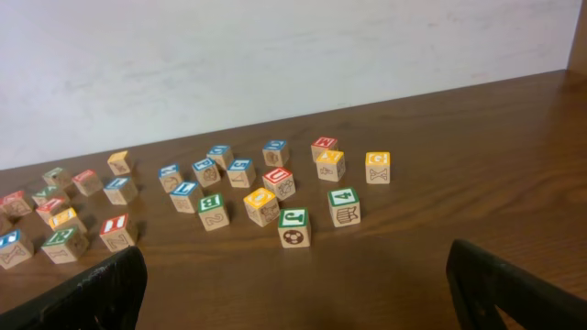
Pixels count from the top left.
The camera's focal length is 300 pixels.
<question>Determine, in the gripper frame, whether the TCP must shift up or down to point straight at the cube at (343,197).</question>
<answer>down</answer>
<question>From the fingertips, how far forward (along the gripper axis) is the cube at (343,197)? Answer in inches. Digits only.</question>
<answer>8.4</answer>
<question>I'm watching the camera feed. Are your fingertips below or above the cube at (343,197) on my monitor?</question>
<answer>below</answer>
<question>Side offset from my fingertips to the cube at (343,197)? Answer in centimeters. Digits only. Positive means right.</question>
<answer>5.7</answer>
